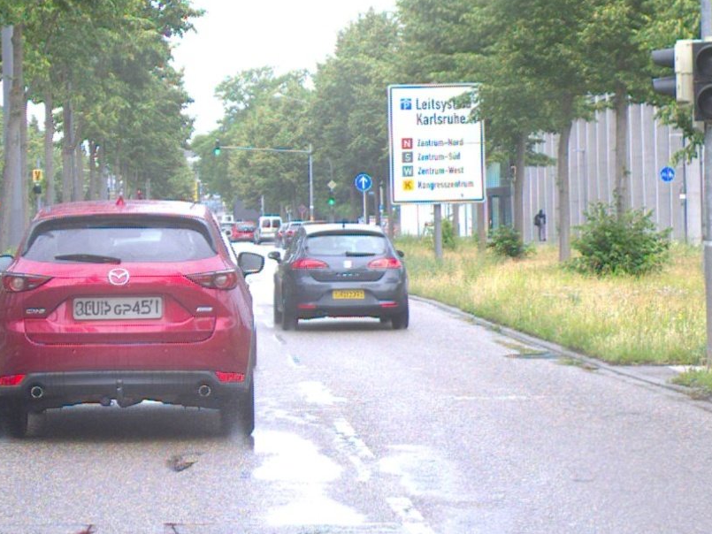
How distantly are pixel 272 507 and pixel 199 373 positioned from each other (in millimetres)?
3985

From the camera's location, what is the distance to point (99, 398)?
19.8 m

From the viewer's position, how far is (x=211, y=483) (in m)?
17.4

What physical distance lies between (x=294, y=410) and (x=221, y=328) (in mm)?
4109

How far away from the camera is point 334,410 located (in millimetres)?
23879

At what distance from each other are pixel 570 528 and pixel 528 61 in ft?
183

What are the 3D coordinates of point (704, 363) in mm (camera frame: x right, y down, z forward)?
(3470, 959, 30417)

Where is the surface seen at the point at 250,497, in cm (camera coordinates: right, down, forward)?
(-57, 124, 1646)

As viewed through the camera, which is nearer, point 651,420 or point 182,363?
point 182,363

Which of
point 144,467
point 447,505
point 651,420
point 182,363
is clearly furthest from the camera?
point 651,420

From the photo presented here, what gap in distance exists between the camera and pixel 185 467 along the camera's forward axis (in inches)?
723

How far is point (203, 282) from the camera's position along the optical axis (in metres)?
19.9

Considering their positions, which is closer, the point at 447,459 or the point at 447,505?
the point at 447,505

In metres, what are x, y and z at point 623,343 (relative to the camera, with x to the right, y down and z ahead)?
(2.85, 0.81, 32.51)

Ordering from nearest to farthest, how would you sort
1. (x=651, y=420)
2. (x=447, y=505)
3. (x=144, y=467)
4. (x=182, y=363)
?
(x=447, y=505) → (x=144, y=467) → (x=182, y=363) → (x=651, y=420)

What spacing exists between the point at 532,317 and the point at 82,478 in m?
24.5

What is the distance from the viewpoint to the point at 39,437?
20.3 meters

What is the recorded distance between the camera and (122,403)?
65.5 ft

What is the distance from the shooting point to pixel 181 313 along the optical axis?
19.7 metres

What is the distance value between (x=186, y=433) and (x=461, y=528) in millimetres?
6172

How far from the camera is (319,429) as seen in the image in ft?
71.6

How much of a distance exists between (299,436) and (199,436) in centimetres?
75
